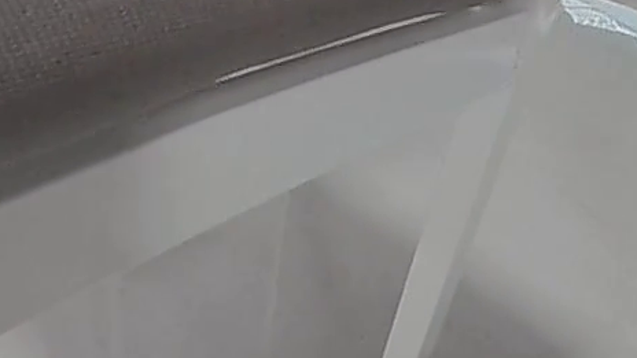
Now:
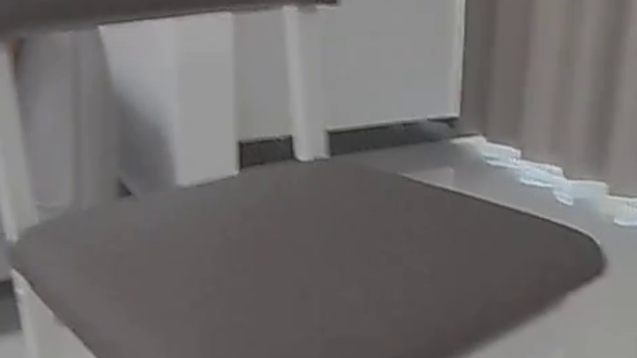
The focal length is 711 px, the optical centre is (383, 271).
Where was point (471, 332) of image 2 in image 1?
out of view
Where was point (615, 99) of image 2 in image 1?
out of view
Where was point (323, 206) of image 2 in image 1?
out of view
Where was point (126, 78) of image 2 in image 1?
out of view
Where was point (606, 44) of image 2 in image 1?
out of view
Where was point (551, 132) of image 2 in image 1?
out of view
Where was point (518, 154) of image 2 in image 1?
out of view
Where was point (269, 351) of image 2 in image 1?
out of view
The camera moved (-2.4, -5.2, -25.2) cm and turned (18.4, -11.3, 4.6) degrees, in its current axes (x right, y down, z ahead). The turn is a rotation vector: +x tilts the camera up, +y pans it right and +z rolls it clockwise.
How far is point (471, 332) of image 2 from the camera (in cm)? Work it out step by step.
Same point in image 1: out of view, so can't triangulate
Depth ~ 45.0 cm
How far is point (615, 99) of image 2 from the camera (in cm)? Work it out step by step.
Same point in image 1: out of view, so can't triangulate
Depth ~ 195.7 cm
